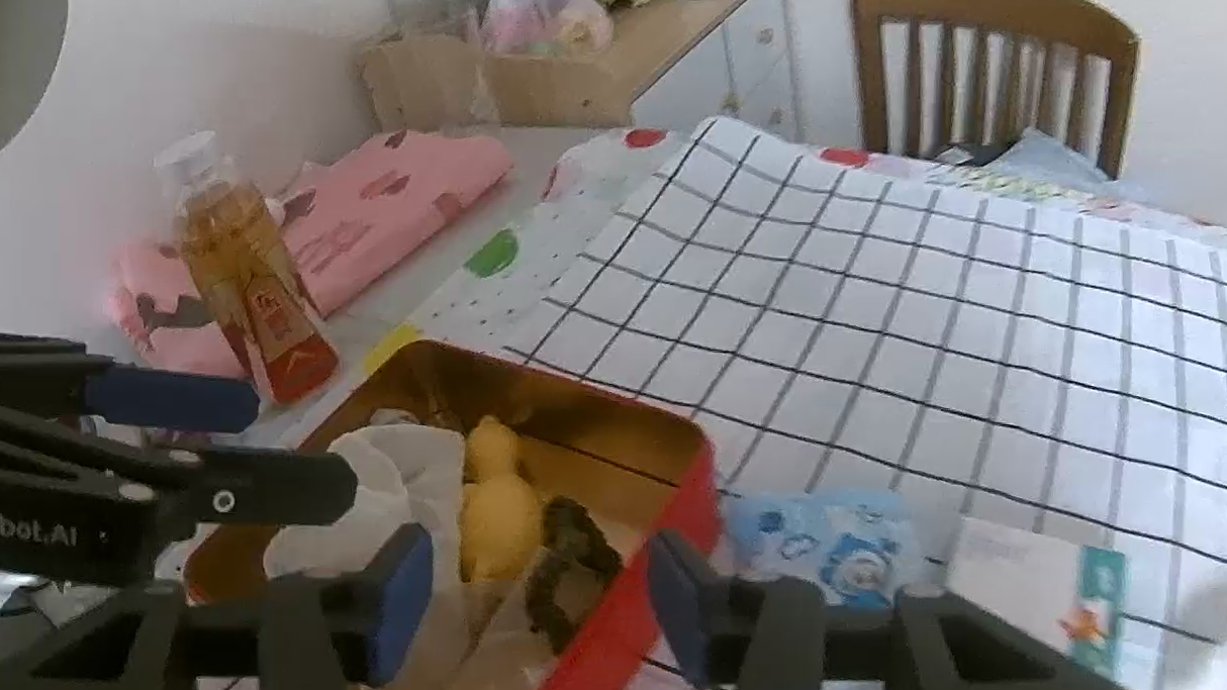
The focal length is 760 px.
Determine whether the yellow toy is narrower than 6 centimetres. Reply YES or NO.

YES

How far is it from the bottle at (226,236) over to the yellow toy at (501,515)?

They're about 24.8 centimetres apart.

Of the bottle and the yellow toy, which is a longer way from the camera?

Farther: the bottle

